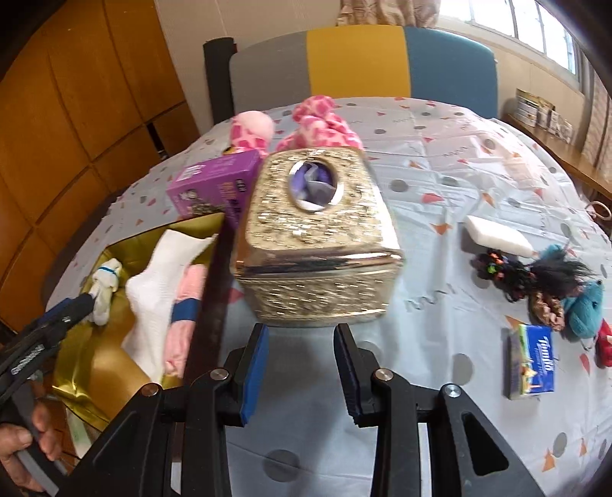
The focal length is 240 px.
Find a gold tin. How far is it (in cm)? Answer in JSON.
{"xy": [309, 264], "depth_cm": 15.0}
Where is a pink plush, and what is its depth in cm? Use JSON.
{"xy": [251, 126], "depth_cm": 30.9}
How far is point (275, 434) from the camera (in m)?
0.16
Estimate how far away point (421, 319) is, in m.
0.21
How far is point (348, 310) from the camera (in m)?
0.19
